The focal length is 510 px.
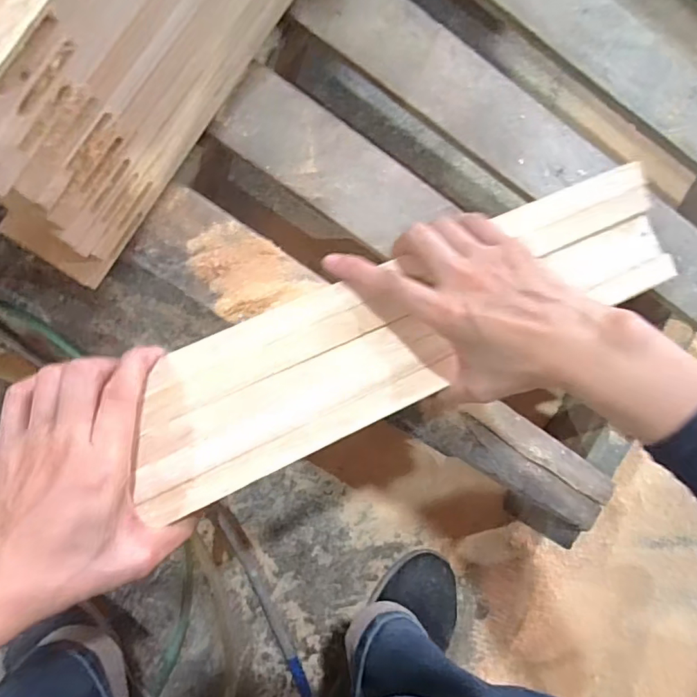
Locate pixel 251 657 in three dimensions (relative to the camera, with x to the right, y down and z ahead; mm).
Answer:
(-105, 335, 532)

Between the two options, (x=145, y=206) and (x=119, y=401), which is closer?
(x=119, y=401)

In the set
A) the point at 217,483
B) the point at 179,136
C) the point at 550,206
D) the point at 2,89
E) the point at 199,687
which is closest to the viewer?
the point at 2,89

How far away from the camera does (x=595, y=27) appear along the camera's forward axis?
0.512 metres

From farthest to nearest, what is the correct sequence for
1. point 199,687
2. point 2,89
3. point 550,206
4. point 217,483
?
point 199,687 → point 550,206 → point 217,483 → point 2,89

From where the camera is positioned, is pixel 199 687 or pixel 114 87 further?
pixel 199 687

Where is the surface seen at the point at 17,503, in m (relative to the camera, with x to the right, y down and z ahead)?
(-0.173, 0.082, 0.265)

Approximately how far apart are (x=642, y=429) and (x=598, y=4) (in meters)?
0.451

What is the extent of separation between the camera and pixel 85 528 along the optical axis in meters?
0.264

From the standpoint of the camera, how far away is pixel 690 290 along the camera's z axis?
49.3 cm

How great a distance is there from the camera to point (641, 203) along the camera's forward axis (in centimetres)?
40.0

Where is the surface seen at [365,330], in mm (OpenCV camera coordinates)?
(12, -11, 346)

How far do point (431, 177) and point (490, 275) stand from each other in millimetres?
316

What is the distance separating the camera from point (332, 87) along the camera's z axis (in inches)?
23.32

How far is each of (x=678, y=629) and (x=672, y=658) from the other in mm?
36

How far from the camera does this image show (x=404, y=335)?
35.6cm

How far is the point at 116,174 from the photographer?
1.210 feet

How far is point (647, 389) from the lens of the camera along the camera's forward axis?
26.9 cm

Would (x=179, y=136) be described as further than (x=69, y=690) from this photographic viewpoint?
Yes

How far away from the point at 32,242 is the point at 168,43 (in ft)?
0.594

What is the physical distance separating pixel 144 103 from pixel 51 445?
23.4cm

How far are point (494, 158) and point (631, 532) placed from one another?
0.473 m

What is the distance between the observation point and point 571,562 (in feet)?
1.912
